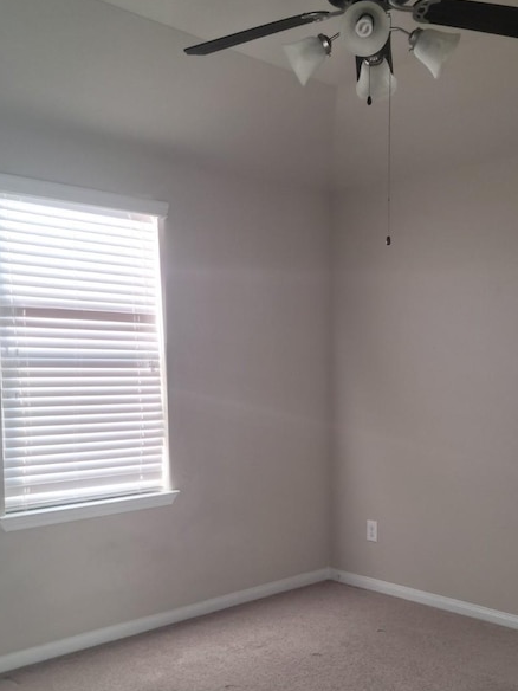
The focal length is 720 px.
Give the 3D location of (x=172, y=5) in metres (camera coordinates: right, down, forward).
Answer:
(-0.34, -1.32, 2.95)

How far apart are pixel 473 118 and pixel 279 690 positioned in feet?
9.36

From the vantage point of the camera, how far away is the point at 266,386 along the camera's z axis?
4.32 meters

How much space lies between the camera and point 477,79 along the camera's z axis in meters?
3.42

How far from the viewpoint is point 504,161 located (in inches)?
150

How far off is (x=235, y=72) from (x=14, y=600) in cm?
265

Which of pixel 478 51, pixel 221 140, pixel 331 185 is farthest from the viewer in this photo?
pixel 331 185

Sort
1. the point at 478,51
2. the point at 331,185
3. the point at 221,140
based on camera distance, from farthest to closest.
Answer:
1. the point at 331,185
2. the point at 221,140
3. the point at 478,51

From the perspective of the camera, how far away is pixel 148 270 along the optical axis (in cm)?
387

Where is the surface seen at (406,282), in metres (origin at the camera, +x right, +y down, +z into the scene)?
(0.86, -0.37, 4.24)

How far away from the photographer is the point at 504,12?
204 cm

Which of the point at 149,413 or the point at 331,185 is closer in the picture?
the point at 149,413

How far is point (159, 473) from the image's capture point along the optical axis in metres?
3.87

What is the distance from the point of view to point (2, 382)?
3.31 m

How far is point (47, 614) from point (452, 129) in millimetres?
3116

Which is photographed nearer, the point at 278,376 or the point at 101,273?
the point at 101,273

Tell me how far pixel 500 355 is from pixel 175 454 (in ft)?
5.95

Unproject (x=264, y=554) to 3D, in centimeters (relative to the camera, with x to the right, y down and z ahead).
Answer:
(3, 125, 425)

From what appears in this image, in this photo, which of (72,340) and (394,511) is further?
(394,511)

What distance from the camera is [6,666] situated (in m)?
3.21

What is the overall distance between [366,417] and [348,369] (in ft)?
1.07

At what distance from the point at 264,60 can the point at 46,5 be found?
1063 mm

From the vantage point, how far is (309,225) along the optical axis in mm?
4592
